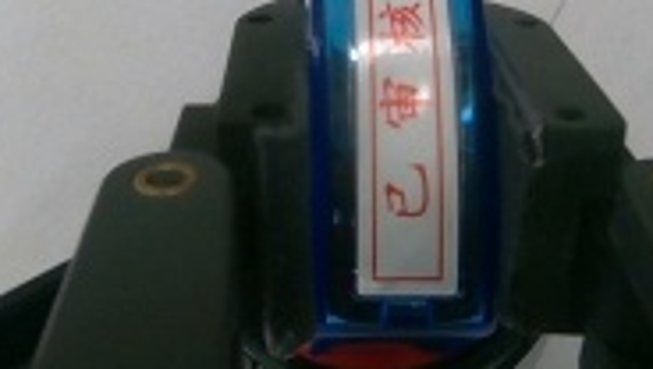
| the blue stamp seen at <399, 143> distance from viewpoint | 9.5 cm. |
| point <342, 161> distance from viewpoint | 9.5 cm. |
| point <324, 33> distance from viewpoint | 9.9 cm. |
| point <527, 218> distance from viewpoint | 8.7 cm. |
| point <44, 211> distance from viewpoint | 14.8 cm. |
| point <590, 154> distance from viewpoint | 8.4 cm. |
